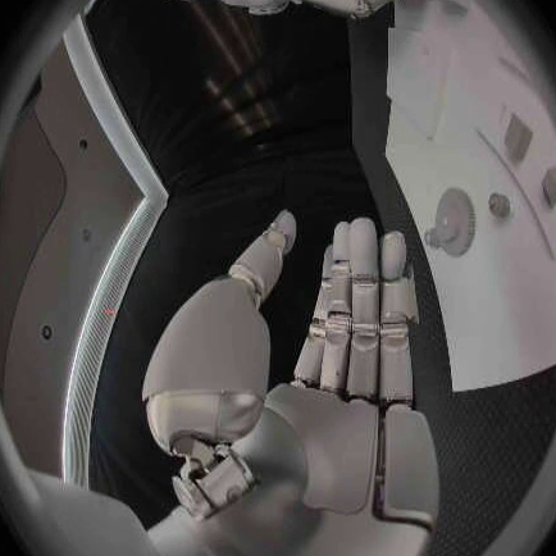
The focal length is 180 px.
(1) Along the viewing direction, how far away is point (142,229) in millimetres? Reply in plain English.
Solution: The camera sees point (142,229) at a depth of 1259 millimeters.
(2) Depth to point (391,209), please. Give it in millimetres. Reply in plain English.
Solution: The camera is separated from point (391,209) by 318 millimeters.
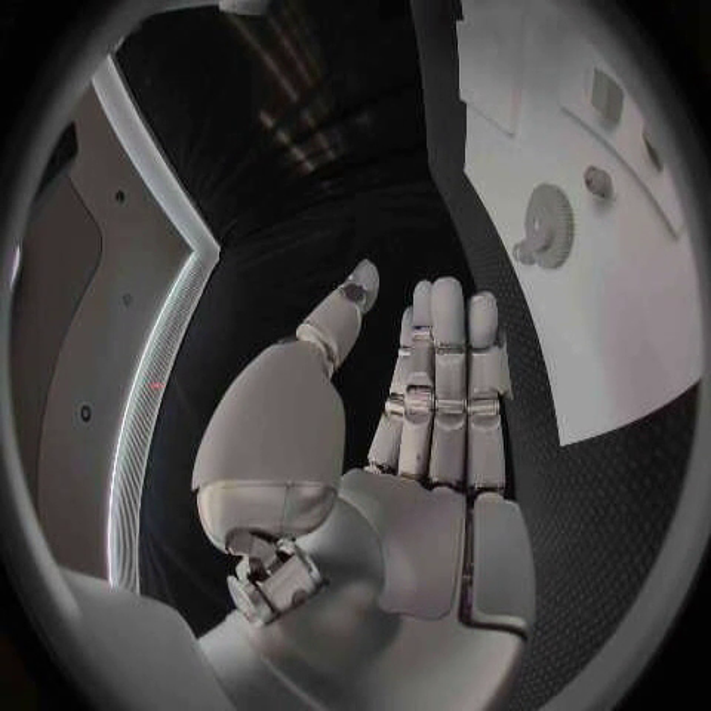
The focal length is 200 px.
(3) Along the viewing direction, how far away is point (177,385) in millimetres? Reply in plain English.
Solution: The camera sees point (177,385) at a depth of 996 millimeters.
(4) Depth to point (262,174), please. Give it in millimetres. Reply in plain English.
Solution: The camera is separated from point (262,174) by 996 millimeters.
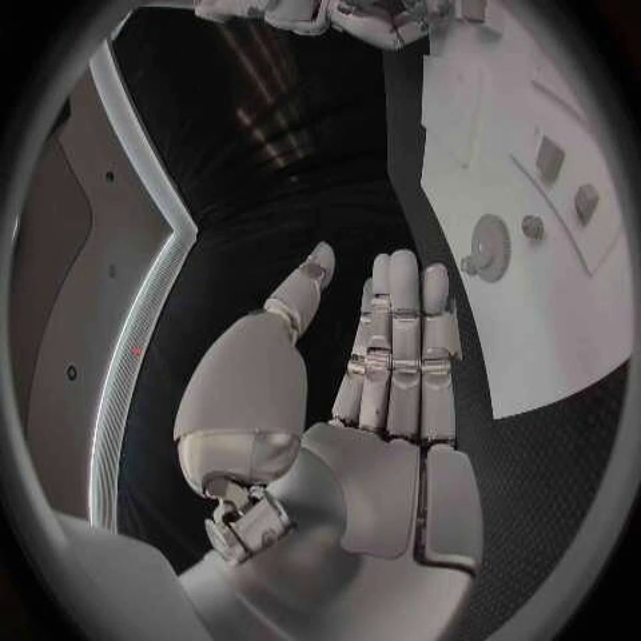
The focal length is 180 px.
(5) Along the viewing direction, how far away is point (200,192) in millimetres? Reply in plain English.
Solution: The camera sees point (200,192) at a depth of 1185 millimeters.
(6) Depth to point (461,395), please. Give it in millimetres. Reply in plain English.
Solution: The camera is separated from point (461,395) by 234 millimeters.
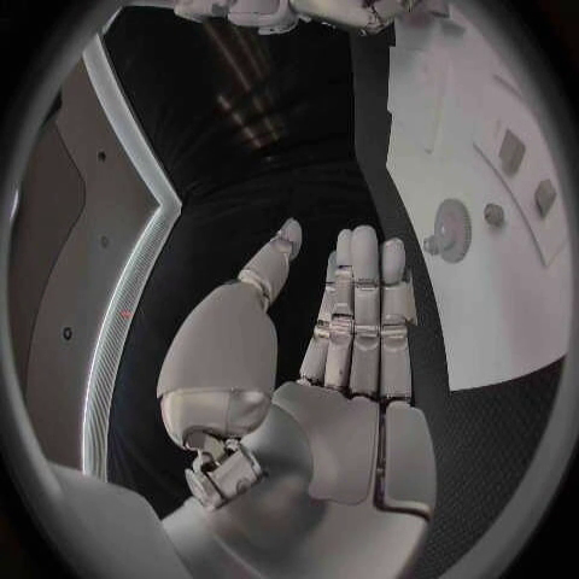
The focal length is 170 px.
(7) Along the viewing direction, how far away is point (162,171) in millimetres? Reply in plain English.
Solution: The camera sees point (162,171) at a depth of 1146 millimeters.
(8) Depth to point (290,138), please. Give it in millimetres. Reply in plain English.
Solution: The camera is separated from point (290,138) by 953 millimeters.
